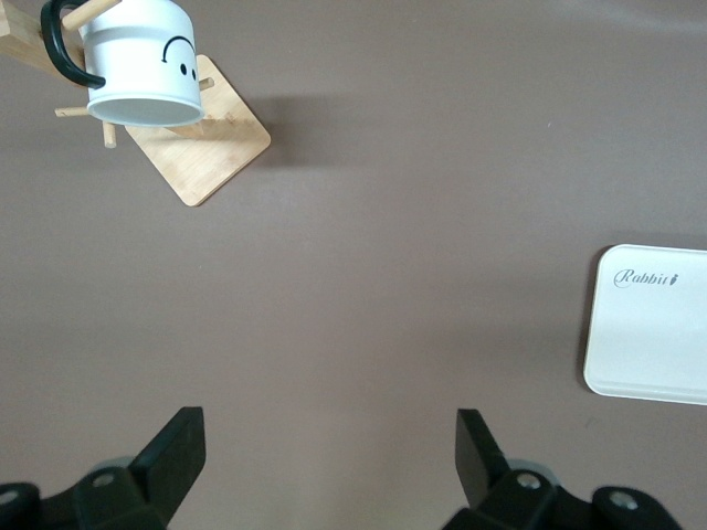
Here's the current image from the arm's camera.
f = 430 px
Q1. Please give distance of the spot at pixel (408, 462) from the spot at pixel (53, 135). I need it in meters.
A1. 0.730 meters.

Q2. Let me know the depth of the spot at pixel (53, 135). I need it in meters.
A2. 0.637 meters.

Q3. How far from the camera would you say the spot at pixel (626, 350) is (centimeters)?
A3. 61.6 centimeters.

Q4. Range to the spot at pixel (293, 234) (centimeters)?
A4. 63.1 centimeters.

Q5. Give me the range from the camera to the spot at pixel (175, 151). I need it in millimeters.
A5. 620 millimeters.

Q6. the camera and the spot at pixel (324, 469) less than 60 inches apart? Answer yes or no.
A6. Yes.

